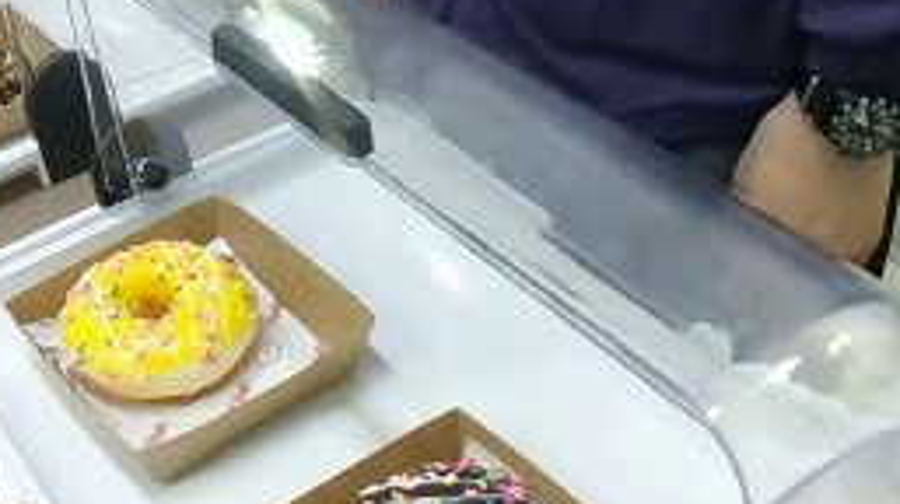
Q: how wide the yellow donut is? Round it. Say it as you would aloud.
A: Nine centimetres
